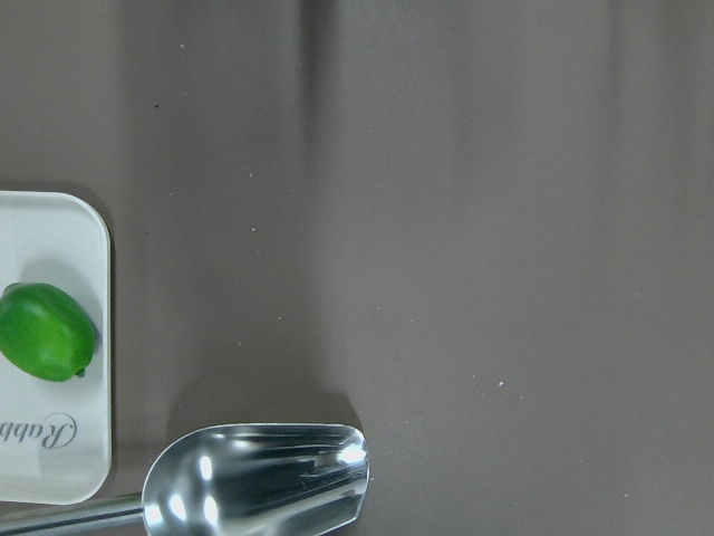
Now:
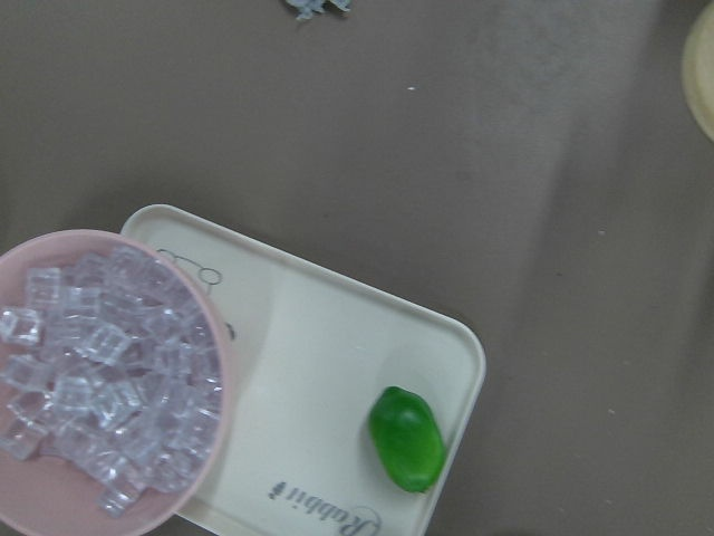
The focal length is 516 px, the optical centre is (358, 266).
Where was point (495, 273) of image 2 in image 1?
[92, 128]
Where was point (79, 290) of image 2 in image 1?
out of view
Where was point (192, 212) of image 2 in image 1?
out of view
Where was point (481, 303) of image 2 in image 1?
[90, 165]
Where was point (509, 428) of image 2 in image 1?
[164, 283]
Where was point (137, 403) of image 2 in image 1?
out of view
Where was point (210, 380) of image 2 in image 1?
out of view
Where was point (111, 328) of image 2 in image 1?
out of view
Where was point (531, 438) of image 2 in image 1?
[188, 285]
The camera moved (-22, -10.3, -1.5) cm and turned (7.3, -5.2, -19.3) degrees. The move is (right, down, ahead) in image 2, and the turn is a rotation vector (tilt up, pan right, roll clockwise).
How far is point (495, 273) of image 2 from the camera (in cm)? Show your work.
Match in image 1: (92, 128)
Lens distortion: small
Without the rotation = (92, 128) rotated by (-7.3, 5.2, 19.3) degrees = (201, 133)
Disparity in x = 201 - 495 = -294 px
Pixels from centre = 201 - 358 = -157 px
Depth = (focal length · move right - pixels from centre · move ahead) / disparity = (516 · (-22) - (-157) · (-1.5)) / (-294) = (-11352 - 235.5) / (-294) = -11587.5 / (-294) = 39.4 cm
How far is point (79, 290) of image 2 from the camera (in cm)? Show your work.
Match in image 1: out of view, so can't triangulate
Depth by eye ≈ 36.3 cm
